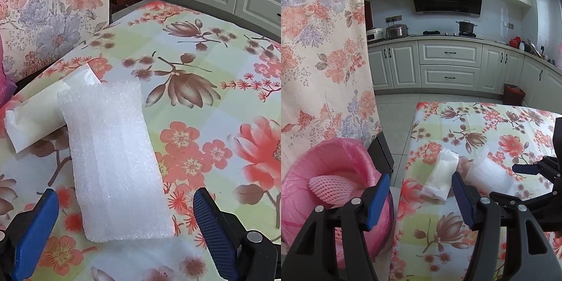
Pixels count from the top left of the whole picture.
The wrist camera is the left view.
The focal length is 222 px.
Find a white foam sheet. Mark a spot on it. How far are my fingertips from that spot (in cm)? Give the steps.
Where the fingertips would meet: at (127, 197), depth ≈ 12.9 cm
White foam sheet: at (116, 163), depth ≈ 12.8 cm
Ahead = object depth - fingertip depth = 12.8 - 12.9 = -0.1 cm
Right of the fingertips ≈ -0.7 cm
Down from the fingertips ≈ -2.1 cm
Distance = sqrt(ahead^2 + right^2 + down^2) = sqrt((-0.1)^2 + (-0.7)^2 + (-2.1)^2) = 2.2 cm
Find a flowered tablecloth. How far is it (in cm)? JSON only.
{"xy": [268, 122], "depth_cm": 17.5}
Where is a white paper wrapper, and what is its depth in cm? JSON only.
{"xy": [44, 115], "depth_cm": 17.6}
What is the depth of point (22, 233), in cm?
7.5
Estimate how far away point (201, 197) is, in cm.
10.5
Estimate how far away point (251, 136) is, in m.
0.17
